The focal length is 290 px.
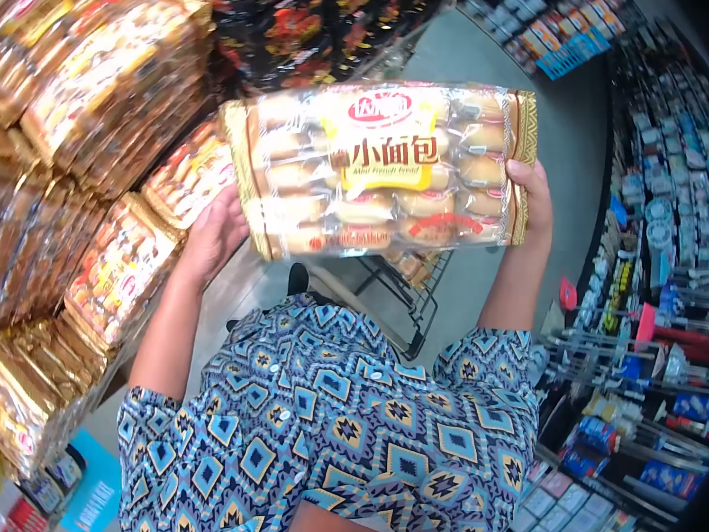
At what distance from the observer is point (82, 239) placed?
1.453ft

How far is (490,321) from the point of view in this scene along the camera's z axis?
40.9cm

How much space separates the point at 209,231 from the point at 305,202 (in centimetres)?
11.7

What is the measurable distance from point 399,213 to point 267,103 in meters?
0.183

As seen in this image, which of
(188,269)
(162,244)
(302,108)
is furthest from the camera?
(162,244)

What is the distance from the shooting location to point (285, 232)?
31.6 centimetres

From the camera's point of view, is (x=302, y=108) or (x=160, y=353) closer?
(x=302, y=108)

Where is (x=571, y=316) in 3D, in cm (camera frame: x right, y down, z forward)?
(214.7, 48.4, 223.4)

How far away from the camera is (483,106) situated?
0.246 metres

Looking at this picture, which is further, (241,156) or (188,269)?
(188,269)

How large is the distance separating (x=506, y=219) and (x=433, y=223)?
92 mm

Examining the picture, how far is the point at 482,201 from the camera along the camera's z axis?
309mm

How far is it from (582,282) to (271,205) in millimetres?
3089

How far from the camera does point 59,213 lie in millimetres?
305

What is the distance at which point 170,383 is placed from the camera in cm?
32.4

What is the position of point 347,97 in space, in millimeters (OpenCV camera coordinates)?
(-2, -164, 252)

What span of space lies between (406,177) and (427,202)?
0.138ft

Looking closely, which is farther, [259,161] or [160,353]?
[160,353]

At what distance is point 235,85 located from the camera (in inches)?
22.78

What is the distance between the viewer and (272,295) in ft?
4.593

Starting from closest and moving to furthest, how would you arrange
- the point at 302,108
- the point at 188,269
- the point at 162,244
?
the point at 302,108
the point at 188,269
the point at 162,244

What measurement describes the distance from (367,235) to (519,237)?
19.0 cm

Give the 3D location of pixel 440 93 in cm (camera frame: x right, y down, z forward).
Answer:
(9.3, -17.1, 24.9)
